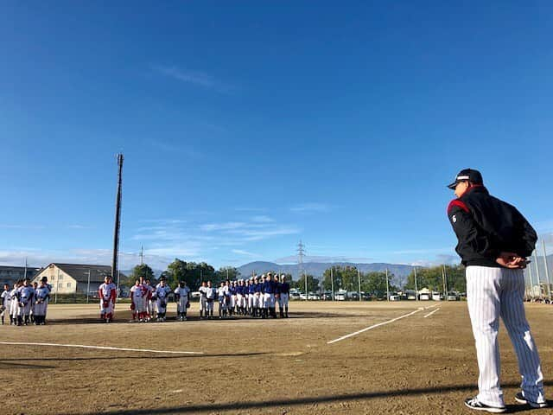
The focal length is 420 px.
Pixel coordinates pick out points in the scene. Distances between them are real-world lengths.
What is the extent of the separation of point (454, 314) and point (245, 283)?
11282 mm

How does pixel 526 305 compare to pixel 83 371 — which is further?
pixel 526 305

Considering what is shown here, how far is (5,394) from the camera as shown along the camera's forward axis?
469 centimetres

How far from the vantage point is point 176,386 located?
492 cm

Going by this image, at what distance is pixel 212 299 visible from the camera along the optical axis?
2200 centimetres

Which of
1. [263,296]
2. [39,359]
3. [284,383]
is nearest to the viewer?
[284,383]

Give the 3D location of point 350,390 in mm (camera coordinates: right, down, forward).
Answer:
(818, 2024, 4609)

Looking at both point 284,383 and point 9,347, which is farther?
point 9,347

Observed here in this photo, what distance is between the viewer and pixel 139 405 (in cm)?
415

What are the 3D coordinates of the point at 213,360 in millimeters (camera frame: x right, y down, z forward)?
(-1048, 2550, 6961)

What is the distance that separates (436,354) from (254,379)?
3663 millimetres

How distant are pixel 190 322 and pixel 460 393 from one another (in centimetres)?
1548

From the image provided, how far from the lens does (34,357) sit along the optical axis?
7570 millimetres

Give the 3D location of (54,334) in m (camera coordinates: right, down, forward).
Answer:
(-6.75, 3.84, 12.62)

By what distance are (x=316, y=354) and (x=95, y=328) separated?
1010cm

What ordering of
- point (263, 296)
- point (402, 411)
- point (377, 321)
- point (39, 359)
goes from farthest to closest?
point (263, 296)
point (377, 321)
point (39, 359)
point (402, 411)

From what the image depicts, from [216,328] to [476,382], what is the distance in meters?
10.5

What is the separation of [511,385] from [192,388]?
3699mm

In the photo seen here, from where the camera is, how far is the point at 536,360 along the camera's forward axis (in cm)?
400

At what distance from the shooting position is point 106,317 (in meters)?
19.0

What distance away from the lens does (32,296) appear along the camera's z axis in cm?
1848

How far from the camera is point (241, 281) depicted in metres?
23.7

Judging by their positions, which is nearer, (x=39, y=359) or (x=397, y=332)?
(x=39, y=359)
